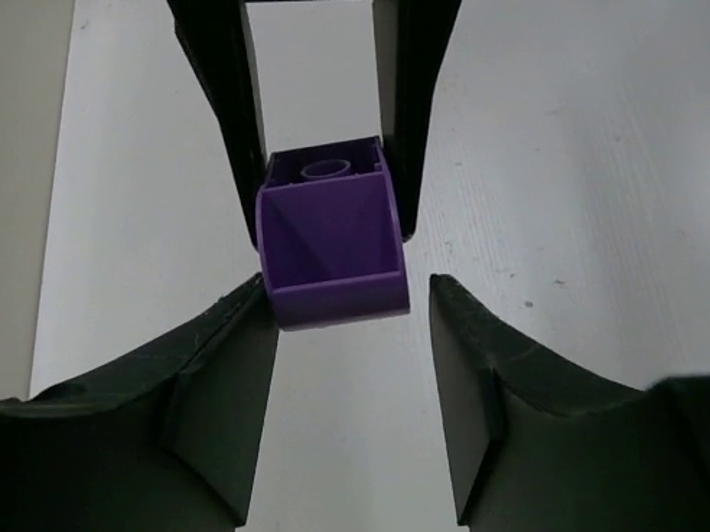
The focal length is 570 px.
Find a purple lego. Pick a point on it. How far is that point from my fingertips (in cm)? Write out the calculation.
Where the fingertips would meet: at (349, 286), depth ≈ 14.9 cm
Purple lego: at (332, 238), depth ≈ 14.1 cm
Ahead = object depth - fingertip depth = 14.1 - 14.9 = -0.8 cm
Right of the fingertips ≈ -0.4 cm
Down from the fingertips ≈ -1.3 cm
Total distance = sqrt(ahead^2 + right^2 + down^2) = sqrt((-0.8)^2 + (-0.4)^2 + (-1.3)^2) = 1.6 cm
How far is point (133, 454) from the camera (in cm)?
6.3
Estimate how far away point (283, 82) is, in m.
0.57
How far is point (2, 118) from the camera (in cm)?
59.4
